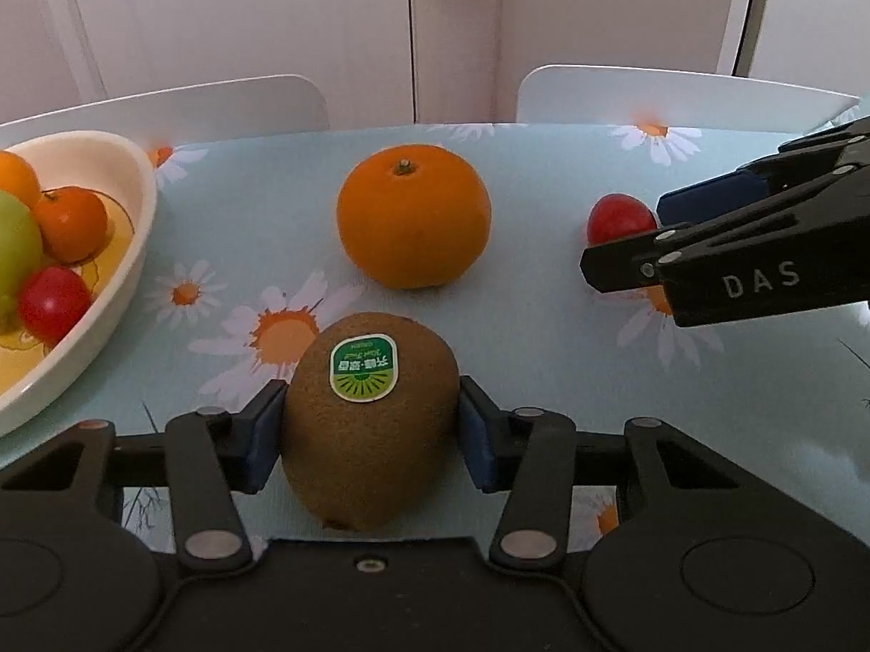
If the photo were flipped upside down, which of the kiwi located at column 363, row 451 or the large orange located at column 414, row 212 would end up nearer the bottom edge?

The large orange

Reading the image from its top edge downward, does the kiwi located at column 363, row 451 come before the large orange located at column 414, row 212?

No

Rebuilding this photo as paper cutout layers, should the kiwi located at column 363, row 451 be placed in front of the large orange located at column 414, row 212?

Yes

